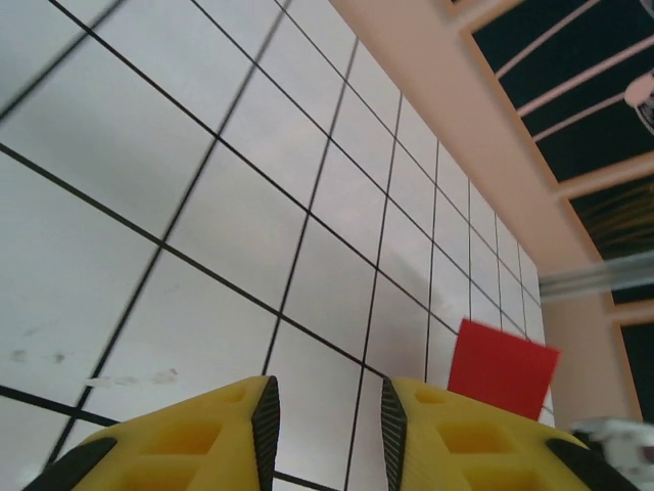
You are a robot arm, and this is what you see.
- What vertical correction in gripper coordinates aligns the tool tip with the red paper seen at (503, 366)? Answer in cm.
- down by 16.5 cm
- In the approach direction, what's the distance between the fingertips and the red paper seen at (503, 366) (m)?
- 0.188 m
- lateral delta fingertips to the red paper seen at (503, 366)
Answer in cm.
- right by 14.6 cm
